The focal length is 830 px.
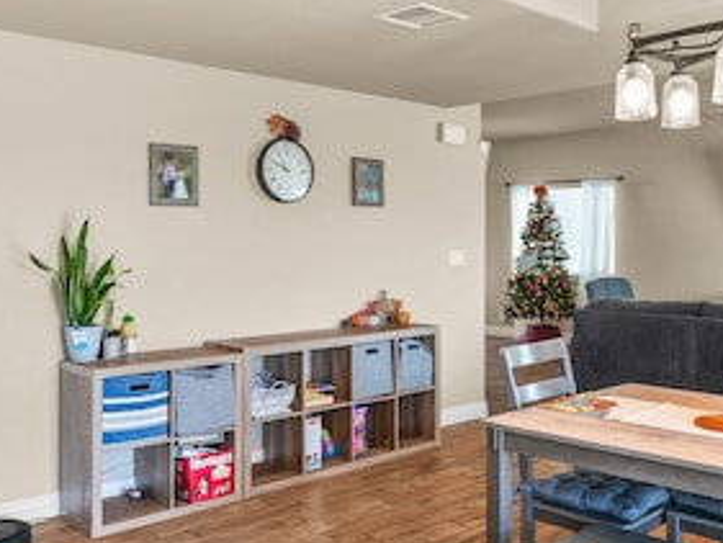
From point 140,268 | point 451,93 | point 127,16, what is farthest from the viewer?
point 451,93

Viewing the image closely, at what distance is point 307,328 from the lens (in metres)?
4.94

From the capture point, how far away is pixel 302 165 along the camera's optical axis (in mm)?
4831

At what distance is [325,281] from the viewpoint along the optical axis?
16.5ft

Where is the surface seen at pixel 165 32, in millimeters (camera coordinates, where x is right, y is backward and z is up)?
(-849, -3731, 1054)

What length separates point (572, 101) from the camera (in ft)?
22.7

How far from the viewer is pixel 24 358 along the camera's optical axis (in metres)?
3.91

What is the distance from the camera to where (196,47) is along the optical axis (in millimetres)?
4014

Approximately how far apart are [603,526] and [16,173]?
2921 millimetres

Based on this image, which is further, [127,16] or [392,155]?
[392,155]

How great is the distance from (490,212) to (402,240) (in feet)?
16.2

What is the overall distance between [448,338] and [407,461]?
1.12 m

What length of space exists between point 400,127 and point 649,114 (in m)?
3.23

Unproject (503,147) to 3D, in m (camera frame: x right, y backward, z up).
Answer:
(1.73, -9.91, 1.49)

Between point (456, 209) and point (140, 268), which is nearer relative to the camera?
point (140, 268)

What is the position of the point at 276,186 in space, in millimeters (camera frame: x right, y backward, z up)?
(-464, -4716, 478)

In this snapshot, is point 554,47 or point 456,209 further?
point 456,209

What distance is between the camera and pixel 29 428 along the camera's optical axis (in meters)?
3.94

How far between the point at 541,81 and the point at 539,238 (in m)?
4.61

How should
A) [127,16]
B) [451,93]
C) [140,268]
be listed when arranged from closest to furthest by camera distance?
[127,16] → [140,268] → [451,93]

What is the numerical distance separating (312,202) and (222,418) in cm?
144

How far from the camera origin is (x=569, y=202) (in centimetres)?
921

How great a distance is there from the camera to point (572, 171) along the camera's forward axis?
29.7 ft
